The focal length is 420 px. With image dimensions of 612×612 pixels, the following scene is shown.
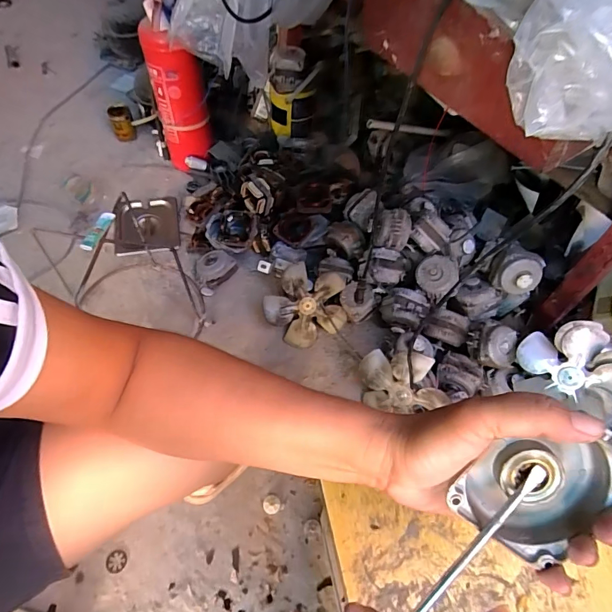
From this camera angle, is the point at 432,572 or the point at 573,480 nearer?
the point at 573,480

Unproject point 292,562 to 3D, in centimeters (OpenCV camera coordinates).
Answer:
(-2.3, 42.5, 69.4)

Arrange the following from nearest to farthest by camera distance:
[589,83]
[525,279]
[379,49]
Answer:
[589,83], [379,49], [525,279]

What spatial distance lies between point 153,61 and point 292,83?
15.20 inches

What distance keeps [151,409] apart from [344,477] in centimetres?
13.9

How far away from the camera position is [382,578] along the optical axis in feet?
1.061

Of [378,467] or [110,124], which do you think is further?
[110,124]

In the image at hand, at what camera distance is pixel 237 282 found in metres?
1.021

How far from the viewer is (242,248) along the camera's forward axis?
97.1 cm

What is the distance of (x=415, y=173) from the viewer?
114.4 centimetres

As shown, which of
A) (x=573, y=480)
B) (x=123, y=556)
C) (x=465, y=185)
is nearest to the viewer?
(x=573, y=480)

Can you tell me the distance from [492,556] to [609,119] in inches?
14.43

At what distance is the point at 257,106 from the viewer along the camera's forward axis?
51.26 inches

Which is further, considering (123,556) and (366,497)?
(123,556)

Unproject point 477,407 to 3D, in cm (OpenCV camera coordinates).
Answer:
(9.2, 5.4, 22.5)

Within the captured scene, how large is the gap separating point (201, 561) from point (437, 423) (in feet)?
2.058

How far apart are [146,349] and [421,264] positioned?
690mm

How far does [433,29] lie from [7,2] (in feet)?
6.786

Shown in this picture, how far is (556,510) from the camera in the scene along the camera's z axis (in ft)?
0.846

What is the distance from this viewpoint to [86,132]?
134.7 cm

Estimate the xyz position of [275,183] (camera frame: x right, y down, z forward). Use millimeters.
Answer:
(-73, -295, 1010)

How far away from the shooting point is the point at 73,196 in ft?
3.660

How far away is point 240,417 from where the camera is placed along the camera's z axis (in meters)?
0.279
